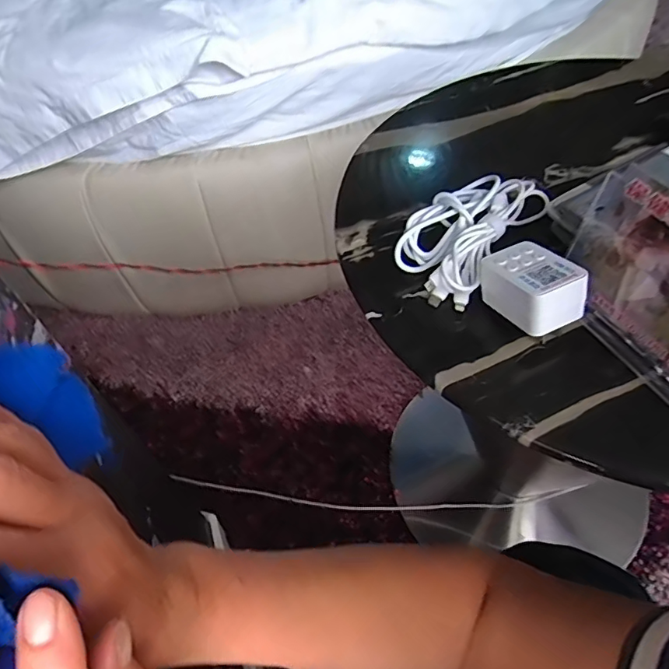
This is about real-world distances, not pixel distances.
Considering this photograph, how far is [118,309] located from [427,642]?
0.886 m

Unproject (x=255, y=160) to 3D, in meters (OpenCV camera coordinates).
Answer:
(-0.121, -0.267, 0.791)

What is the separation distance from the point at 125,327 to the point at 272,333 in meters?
0.302

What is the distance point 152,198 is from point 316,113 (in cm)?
29.7

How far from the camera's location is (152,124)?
0.755m

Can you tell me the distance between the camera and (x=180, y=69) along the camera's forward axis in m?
0.680

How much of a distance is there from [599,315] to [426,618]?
0.221m

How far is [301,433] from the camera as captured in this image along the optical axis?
876mm

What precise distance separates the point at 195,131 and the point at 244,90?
0.101 m

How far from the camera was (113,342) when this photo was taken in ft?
3.354

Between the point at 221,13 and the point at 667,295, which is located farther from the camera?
the point at 221,13

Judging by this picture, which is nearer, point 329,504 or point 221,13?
point 221,13

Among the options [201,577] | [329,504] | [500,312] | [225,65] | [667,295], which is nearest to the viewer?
[201,577]

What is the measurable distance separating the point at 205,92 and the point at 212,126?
2.46 inches

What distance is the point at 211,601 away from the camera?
25.4 centimetres

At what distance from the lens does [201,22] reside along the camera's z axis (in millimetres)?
688

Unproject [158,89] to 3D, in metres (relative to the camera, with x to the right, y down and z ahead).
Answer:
(-0.238, -0.331, 0.696)

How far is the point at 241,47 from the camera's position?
0.685 m

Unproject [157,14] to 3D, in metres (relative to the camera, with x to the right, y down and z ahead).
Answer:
(-0.228, -0.412, 0.663)

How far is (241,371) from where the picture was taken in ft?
3.162

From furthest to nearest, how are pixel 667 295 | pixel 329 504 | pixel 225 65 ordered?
1. pixel 329 504
2. pixel 225 65
3. pixel 667 295

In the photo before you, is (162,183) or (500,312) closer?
(500,312)

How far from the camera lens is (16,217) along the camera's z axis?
33.66 inches
